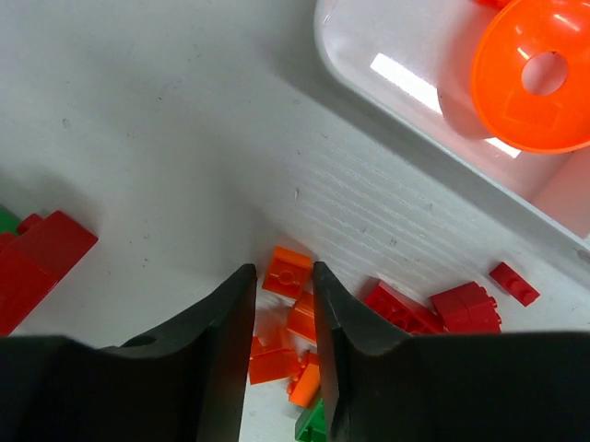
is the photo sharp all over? no, a bit soft and grainy
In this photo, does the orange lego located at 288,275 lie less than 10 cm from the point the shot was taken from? no
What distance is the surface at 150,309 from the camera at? ~16.0 cm
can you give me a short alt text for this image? a black gripper over scattered colourful toy bricks on a light tabletop.
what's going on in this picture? a dark two-fingered gripper is reaching down over small toy bricks on a pale surface, with a white tray holding an orange round thing in the corner.
